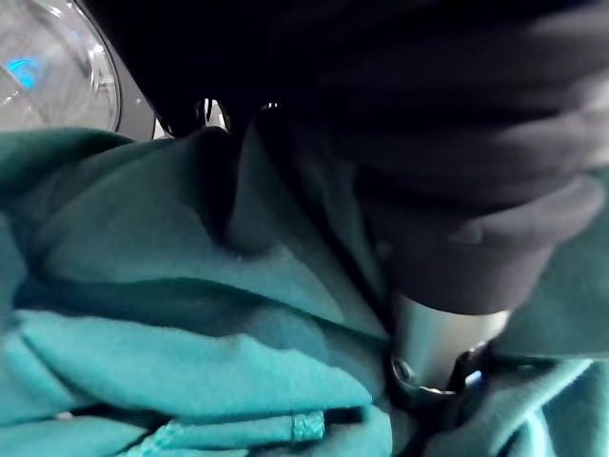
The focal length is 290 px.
> What's the range from the camera to the point at (550, 179)? Reply in plain English.
Depth: 56 millimetres.
> Tell me the distance from the viewpoint to the point at (458, 306). Reply in plain English.
About 73 millimetres from the camera.
> Calculate the distance from the point at (550, 179) to the point at (574, 89). Reply in plain English.
The distance is about 35 millimetres.
> What's the straight distance from the point at (347, 372) over to the point at (535, 51)? Reply in plain English.
88 millimetres
> is the point at (534, 29) further away than 94 millimetres from cam
no
